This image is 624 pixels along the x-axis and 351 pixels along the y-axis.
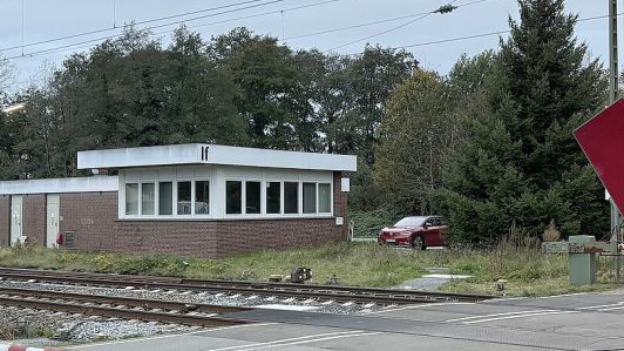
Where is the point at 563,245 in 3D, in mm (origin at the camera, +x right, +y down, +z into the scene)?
(7601, 2133, 27450)

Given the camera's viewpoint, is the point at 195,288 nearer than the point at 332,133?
Yes

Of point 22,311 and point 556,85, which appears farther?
point 556,85

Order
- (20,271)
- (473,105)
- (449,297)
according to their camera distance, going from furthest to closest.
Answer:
(473,105) > (20,271) > (449,297)

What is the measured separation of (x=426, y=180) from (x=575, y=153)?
17.1 m

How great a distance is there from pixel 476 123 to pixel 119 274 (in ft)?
45.7

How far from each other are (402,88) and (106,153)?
21349 millimetres

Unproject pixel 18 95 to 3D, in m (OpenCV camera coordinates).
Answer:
(-23.29, -6.37, 76.32)

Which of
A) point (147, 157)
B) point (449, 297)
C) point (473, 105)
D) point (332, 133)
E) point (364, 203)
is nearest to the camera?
point (449, 297)

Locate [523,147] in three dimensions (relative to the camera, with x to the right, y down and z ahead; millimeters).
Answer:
(7774, -1034, 33472)

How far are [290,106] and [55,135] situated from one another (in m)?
17.9

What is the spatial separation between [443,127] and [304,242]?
14.8 meters

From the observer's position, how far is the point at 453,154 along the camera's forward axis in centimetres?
4049

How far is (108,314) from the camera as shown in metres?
17.7

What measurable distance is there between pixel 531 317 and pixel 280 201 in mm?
23215

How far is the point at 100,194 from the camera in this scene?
39926mm

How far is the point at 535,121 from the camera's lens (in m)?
33.6

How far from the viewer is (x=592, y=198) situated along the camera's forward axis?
3312 centimetres

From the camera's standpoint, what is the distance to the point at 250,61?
236 feet

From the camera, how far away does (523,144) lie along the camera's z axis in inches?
1319

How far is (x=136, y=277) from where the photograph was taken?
26.6m

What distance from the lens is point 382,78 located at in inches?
2857
